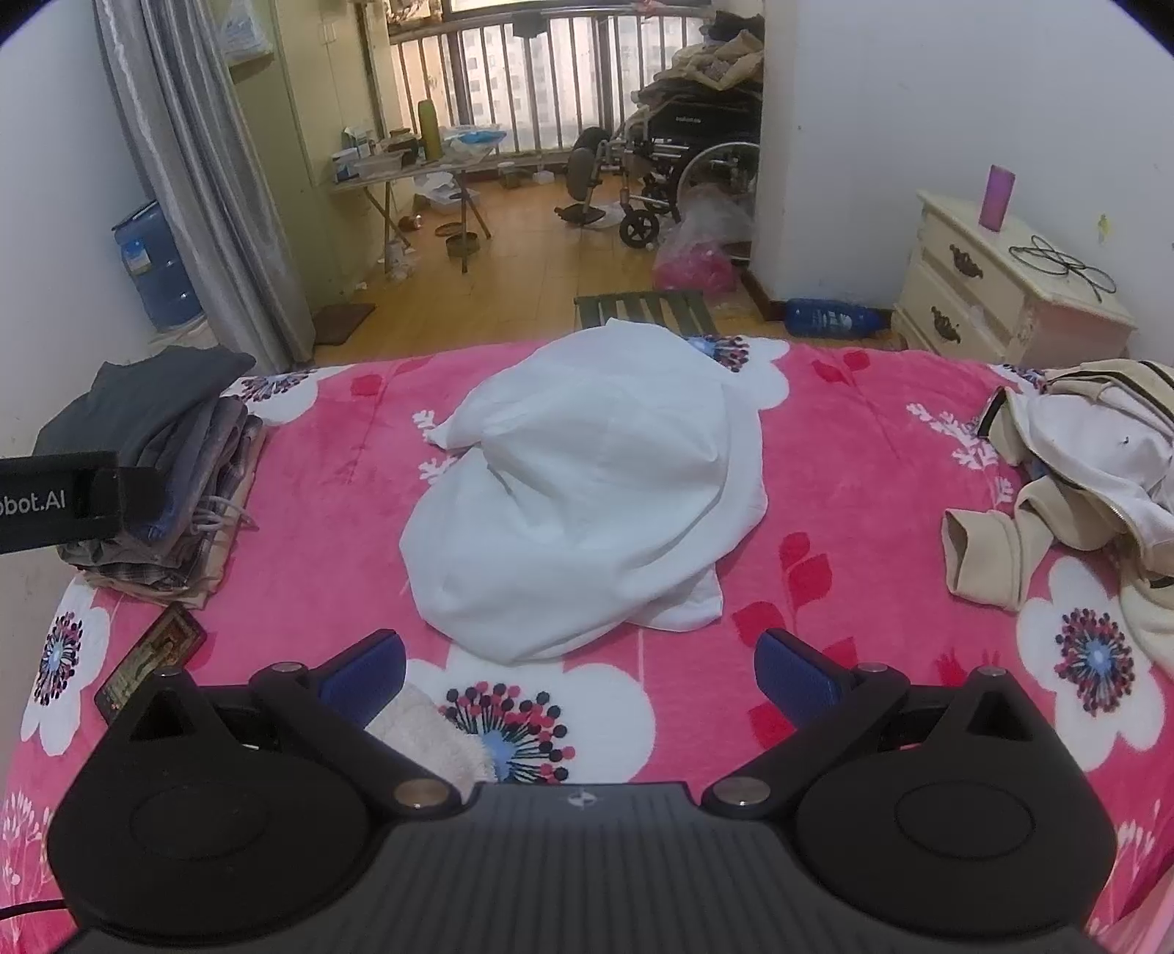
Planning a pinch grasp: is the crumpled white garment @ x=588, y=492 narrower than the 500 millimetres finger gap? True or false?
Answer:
true
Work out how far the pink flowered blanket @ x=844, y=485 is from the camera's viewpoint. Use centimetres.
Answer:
50.5
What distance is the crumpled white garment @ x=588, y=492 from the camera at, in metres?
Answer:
0.429
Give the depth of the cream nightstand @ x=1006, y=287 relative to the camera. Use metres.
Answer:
0.801
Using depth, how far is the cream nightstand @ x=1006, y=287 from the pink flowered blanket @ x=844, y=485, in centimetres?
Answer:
77.5
